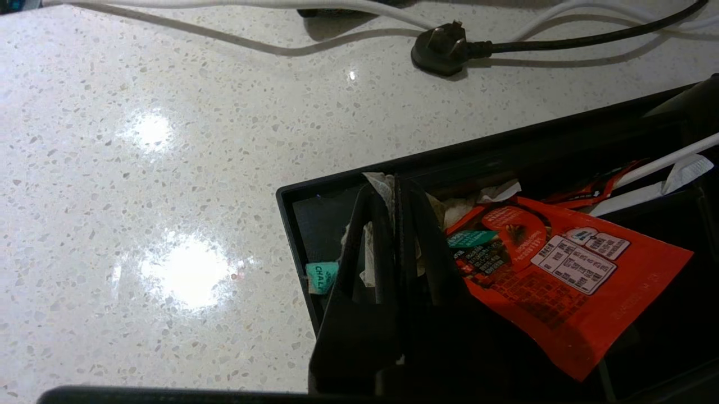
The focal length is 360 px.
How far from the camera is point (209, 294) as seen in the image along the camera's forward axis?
0.205 m

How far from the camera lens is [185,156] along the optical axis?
0.733ft

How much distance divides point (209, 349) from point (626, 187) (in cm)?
22.5

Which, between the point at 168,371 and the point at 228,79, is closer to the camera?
the point at 168,371

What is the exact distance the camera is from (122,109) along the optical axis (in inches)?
8.71

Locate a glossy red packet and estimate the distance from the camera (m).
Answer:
[561,269], 0.127 m

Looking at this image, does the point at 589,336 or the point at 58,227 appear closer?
the point at 589,336

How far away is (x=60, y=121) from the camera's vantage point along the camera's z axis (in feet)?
0.704

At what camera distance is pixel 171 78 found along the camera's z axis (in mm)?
231

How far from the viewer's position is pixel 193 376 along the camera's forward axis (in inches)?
7.54

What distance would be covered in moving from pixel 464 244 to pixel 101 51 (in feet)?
0.826

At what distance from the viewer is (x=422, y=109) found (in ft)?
0.858

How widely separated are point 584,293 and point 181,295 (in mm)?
195

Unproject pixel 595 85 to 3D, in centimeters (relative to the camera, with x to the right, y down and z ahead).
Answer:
(18.8, -9.6, 29.1)

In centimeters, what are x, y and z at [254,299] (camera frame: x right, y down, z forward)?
(-6.1, 5.4, 20.6)

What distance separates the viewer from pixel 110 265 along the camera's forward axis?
0.203 meters

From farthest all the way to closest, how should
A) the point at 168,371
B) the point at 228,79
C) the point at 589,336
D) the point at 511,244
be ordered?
the point at 228,79
the point at 168,371
the point at 511,244
the point at 589,336

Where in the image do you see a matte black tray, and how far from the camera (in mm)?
(349, 180), 216 mm

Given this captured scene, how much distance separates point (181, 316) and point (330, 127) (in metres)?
0.146
